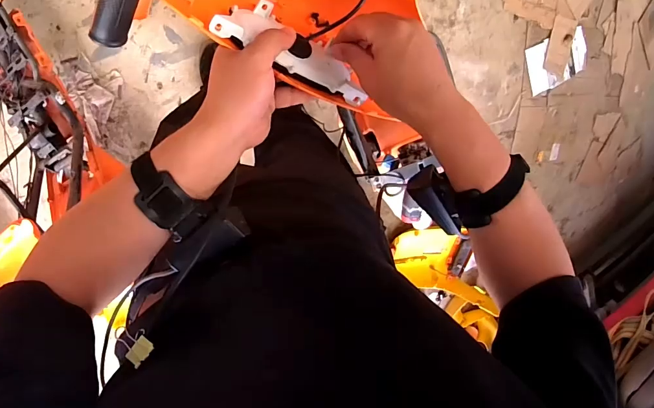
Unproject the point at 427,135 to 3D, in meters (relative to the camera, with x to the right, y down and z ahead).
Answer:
(0.082, -0.052, 0.310)

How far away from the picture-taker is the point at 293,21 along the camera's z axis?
1.250 feet

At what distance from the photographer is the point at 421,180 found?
1.224ft

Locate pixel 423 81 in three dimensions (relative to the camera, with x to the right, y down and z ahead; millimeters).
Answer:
(79, -92, 297)

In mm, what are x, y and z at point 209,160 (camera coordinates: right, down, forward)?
(-89, -32, 289)

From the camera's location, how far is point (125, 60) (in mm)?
1058

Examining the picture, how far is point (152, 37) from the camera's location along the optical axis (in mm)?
1062

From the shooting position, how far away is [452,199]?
0.35 meters

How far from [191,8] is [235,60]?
0.235 feet

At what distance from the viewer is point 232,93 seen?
0.29 meters

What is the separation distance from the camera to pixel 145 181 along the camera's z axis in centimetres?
27.8

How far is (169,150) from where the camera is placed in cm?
28.6

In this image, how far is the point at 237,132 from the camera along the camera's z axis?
0.979 ft
